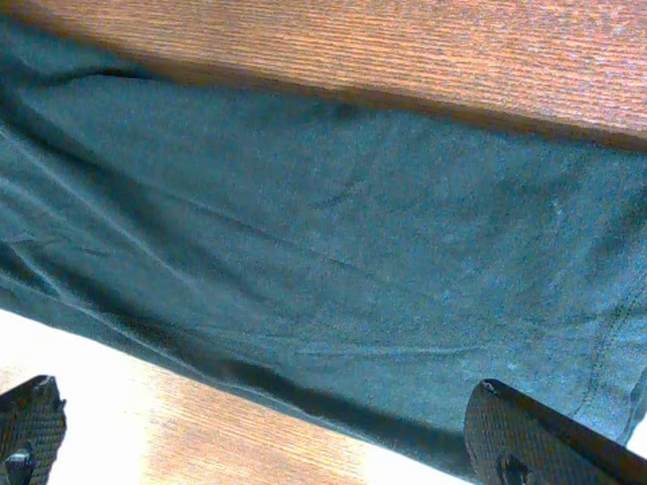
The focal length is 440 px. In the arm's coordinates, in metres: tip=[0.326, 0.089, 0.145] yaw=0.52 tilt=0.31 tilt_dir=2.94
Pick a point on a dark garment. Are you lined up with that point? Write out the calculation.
Dark garment: at (341, 256)
Going straight down, the gripper lands at: (332, 245)
Gap right in the picture ≈ 0.005 m
Gap up in the picture ≈ -0.006 m
Picture right, in the arm's axes = (cos(yaw), sin(yaw)) = (cos(0.52), sin(0.52)) = (0.868, 0.497)
Picture up, in the arm's axes = (-sin(yaw), cos(yaw)) = (-0.497, 0.868)
Move = gap right × picture right + gap up × picture up = 0.005 × (0.868, 0.497) + (-0.006) × (-0.497, 0.868) = (0.007, -0.003) m
New position = tip + move = (0.326, 0.089) + (0.007, -0.003) = (0.333, 0.086) m
Distance to move = √(0.007² + (-0.003)²) = 0.008 m
Lined up (within 0.02 m)? 0.008 < 0.02, so yes
